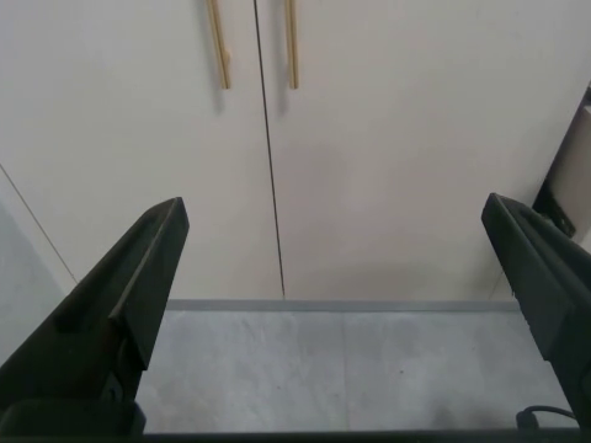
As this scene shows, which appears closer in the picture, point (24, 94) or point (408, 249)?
point (24, 94)

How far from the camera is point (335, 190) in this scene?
61.4 centimetres

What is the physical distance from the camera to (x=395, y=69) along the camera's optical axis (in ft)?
1.597

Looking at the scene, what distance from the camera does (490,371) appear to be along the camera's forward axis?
0.785 meters

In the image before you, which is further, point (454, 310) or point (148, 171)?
point (454, 310)

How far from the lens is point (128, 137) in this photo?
1.860 feet

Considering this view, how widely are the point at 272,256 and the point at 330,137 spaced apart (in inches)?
10.27

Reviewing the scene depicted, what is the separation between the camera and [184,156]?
1.919ft

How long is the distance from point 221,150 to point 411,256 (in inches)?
14.86

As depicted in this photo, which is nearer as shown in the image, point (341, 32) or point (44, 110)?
point (341, 32)

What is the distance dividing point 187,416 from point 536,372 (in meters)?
0.689

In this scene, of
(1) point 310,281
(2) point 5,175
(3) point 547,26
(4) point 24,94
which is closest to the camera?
(3) point 547,26

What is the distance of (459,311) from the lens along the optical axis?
0.871 metres

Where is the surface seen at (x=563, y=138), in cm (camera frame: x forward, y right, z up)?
(54.2, 36.9, 11.5)

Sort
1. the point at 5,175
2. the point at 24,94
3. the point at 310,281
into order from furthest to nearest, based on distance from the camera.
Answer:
the point at 310,281 > the point at 5,175 > the point at 24,94

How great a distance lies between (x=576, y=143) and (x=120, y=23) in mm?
611

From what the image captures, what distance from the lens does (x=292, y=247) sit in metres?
0.705

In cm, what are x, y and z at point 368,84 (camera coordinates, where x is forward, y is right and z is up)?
(50.0, 9.0, 17.1)

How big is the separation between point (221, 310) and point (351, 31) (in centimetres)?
65.6

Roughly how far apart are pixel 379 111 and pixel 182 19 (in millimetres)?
261

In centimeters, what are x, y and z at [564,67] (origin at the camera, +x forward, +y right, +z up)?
(47.7, 32.6, 18.8)

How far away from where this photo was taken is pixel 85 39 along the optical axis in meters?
0.481

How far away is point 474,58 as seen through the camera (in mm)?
473
